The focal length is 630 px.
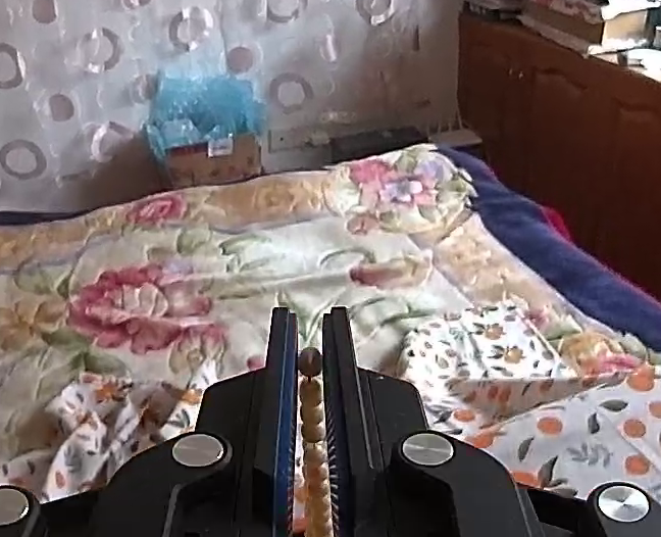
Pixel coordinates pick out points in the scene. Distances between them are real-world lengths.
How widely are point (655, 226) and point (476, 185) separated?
0.561 metres

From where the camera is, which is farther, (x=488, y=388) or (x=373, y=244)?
(x=373, y=244)

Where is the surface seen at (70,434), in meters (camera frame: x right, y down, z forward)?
(-0.337, 0.228, 0.762)

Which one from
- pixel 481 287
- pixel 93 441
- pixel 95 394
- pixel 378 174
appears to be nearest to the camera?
pixel 93 441

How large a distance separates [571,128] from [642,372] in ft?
4.703

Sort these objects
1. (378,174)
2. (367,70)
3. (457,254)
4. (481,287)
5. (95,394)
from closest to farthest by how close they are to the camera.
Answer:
(95,394) → (481,287) → (457,254) → (378,174) → (367,70)

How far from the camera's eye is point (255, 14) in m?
1.932

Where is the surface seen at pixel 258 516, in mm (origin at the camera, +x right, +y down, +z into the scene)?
(-9, 31, 74)

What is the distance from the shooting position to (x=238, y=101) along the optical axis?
1.973m

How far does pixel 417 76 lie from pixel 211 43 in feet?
2.492

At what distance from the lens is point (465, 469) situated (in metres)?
0.076

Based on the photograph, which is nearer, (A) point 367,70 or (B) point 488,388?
(B) point 488,388

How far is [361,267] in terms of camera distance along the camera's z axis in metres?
1.171

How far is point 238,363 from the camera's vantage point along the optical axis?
37.98 inches

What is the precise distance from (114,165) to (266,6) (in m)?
0.735

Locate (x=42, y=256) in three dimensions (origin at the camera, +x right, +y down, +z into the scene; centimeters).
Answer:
(-59.9, -1.0, 121.8)

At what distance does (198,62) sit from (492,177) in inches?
41.57

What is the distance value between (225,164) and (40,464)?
4.155 feet

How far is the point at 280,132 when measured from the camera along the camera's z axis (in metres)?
2.124

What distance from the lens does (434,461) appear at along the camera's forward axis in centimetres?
7.8

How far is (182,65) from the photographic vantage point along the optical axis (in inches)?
76.37

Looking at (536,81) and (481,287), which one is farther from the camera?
(536,81)

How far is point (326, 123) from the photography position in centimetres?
216.8
